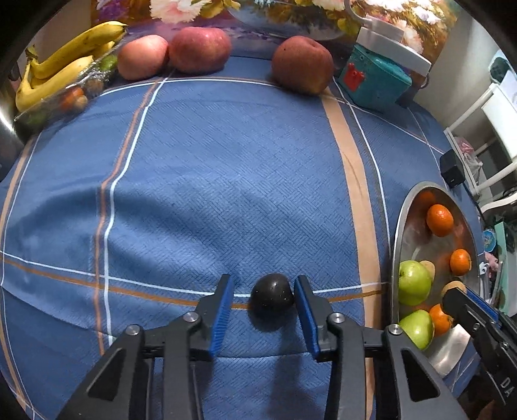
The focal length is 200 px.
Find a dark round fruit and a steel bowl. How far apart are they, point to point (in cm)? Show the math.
Dark round fruit: at (271, 298), depth ≈ 11.1 cm
Steel bowl: at (415, 242), depth ≈ 17.0 cm
Difference in the image plane ≈ 16.5 cm
Depth difference = 17.0 − 11.1 = 5.9 cm
Total distance = √(difference in the image plane² + depth difference²) = √(16.5² + 5.9²) = 17.5 cm
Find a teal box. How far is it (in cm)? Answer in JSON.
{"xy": [374, 80], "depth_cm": 17.6}
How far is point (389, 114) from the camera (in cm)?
23.9
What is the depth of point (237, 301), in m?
0.123
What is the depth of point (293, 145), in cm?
16.3
